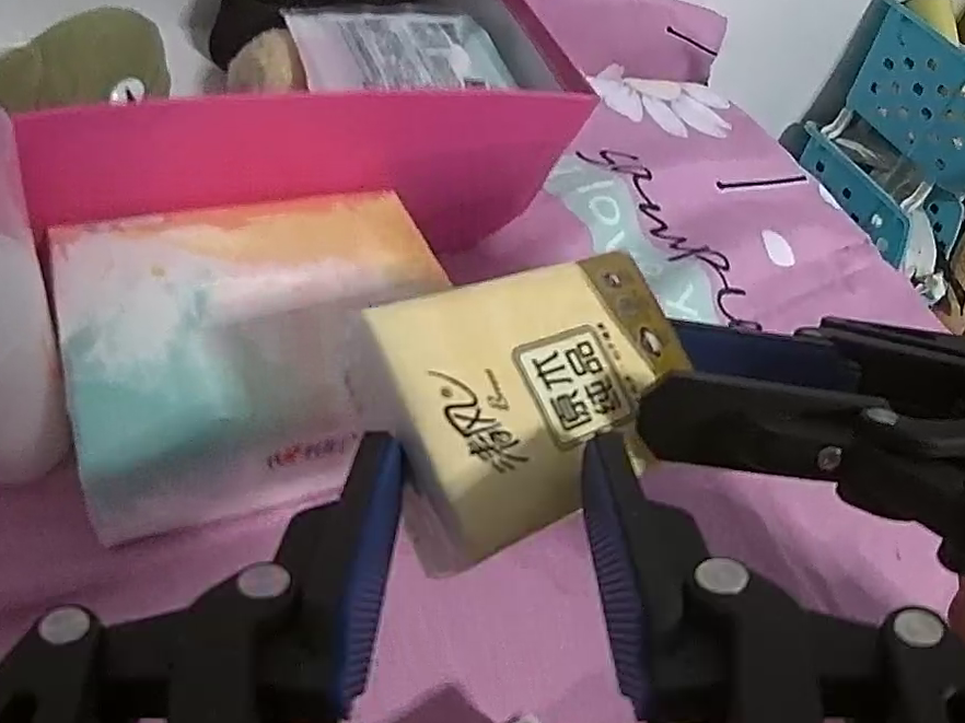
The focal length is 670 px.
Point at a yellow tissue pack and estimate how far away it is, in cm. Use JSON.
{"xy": [520, 409], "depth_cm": 12.7}
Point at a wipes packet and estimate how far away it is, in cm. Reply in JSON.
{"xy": [399, 54], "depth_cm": 26.6}
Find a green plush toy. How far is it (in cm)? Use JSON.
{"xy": [71, 70], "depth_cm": 20.8}
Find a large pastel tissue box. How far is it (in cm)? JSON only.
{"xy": [235, 354], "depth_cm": 16.5}
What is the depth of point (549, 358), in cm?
13.5
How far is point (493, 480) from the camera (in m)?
0.118
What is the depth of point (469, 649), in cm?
18.9
